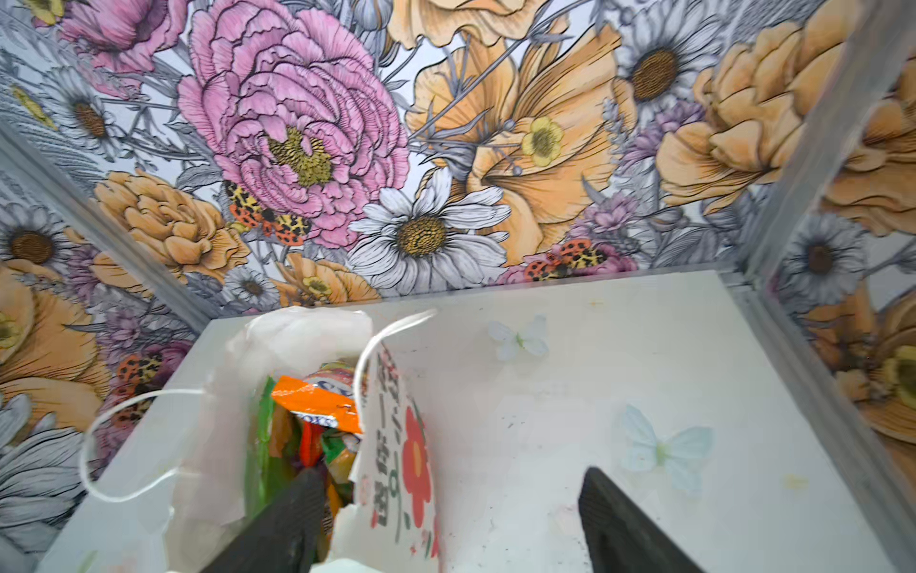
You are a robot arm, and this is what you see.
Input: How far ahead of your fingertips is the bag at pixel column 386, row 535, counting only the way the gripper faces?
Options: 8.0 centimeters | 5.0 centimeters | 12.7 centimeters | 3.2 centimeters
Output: 8.0 centimeters
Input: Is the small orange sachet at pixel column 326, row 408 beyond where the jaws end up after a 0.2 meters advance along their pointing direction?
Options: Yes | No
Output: No
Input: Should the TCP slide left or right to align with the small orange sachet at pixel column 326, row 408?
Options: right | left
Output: left
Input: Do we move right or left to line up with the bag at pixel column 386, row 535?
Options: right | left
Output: left
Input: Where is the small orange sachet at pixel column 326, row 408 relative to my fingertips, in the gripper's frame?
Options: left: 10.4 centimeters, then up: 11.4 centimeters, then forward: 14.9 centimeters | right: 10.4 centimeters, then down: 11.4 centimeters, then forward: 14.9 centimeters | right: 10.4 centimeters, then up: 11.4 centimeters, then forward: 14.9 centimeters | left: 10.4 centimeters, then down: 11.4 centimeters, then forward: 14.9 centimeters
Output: left: 10.4 centimeters, then down: 11.4 centimeters, then forward: 14.9 centimeters
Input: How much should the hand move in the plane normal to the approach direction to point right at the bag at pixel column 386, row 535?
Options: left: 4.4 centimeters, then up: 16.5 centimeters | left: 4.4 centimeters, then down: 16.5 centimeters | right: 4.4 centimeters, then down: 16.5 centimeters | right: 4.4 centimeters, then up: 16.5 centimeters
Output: left: 4.4 centimeters, then down: 16.5 centimeters
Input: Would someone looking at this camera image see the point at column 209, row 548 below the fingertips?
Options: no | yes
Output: yes
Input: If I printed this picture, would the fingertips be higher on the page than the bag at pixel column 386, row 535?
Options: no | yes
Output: yes
